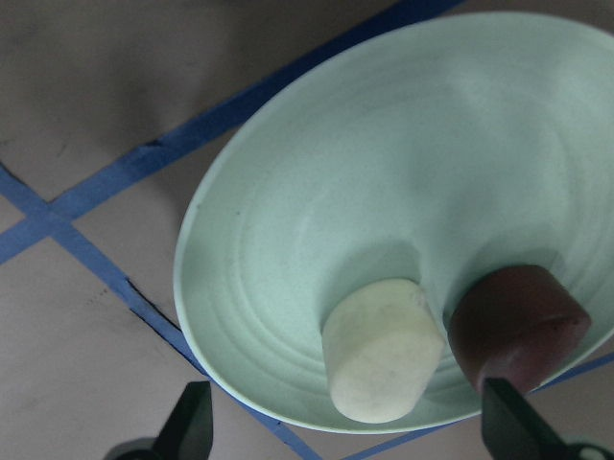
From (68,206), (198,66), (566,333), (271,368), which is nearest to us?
(198,66)

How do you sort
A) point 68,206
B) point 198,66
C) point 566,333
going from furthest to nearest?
point 566,333, point 68,206, point 198,66

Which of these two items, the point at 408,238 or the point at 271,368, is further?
the point at 271,368

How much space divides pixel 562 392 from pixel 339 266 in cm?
19.2

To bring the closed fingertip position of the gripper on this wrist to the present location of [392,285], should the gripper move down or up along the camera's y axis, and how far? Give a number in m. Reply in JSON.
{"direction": "up", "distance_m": 0.035}

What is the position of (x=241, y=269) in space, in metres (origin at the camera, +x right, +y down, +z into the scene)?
(-0.028, 0.016, 0.179)

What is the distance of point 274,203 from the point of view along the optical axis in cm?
16.5

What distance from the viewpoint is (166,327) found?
199 millimetres

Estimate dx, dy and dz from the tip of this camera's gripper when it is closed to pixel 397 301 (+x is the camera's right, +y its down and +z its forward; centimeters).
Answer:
(2.3, -2.9, 1.8)

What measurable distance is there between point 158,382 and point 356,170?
0.147 meters

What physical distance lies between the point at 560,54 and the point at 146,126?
0.132 meters

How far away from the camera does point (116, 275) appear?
179mm

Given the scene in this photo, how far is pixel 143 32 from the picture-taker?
0.129 meters

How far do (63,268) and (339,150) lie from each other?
11.6 centimetres

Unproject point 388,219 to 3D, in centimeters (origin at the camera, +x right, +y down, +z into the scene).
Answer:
(3.1, -0.4, 17.8)

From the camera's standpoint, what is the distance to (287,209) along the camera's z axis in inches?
6.62

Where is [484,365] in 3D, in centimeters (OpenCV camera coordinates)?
(7.3, 5.8, 18.7)

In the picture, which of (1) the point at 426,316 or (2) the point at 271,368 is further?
(2) the point at 271,368

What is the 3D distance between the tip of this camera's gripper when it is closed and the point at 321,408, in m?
0.067

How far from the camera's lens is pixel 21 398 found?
21.3 cm

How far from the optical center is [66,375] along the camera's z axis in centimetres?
20.8

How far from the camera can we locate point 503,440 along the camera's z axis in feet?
0.427

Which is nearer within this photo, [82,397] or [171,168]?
[171,168]

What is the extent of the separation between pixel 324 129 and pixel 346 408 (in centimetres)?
11.6

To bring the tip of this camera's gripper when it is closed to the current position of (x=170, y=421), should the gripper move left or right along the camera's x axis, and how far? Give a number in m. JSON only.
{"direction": "left", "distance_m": 0.050}

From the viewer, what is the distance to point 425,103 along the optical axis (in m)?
0.151

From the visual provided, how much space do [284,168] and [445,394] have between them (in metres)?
0.156
